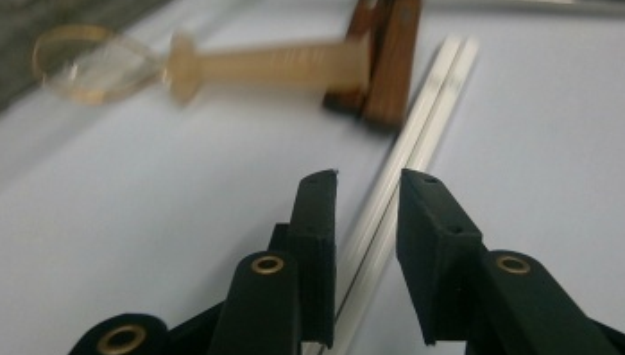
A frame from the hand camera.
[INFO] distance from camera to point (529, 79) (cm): 17.1
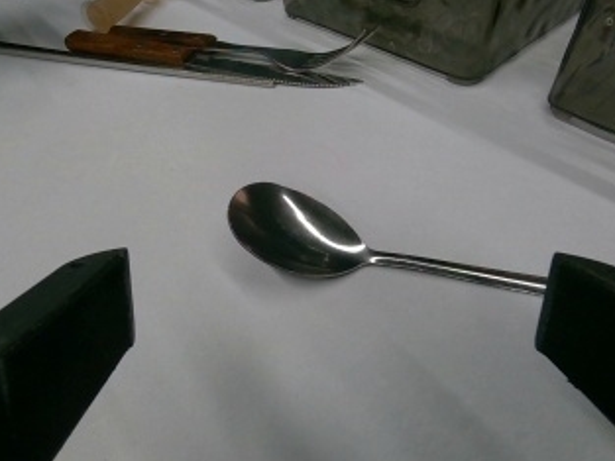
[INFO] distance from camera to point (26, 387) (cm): 5.6
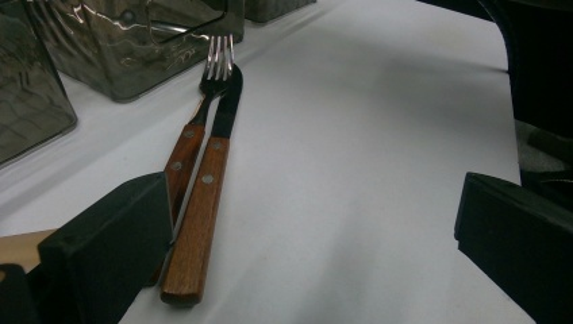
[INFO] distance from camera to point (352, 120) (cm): 23.4
